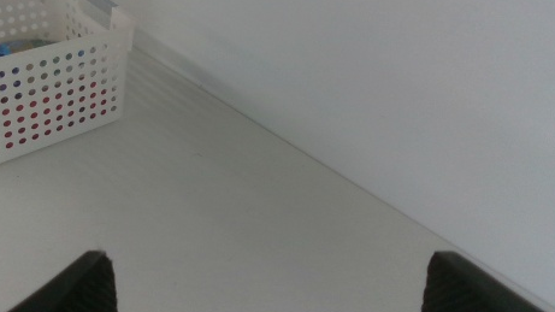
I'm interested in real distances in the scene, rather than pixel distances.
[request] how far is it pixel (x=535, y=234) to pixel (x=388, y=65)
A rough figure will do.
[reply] A string stretched from pixel (x=535, y=234) to pixel (x=388, y=65) would measure 23 centimetres.
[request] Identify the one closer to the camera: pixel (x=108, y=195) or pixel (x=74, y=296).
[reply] Between pixel (x=74, y=296) and pixel (x=108, y=195), the nearer to the camera turns out to be pixel (x=74, y=296).
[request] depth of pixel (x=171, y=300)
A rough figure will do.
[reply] Relative to the camera, pixel (x=171, y=300) sits at a depth of 53 centimetres.
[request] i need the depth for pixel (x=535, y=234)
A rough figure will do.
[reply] Measured from the camera, pixel (x=535, y=234) is 59 centimetres away.
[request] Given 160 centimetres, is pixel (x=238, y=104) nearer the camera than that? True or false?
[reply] true
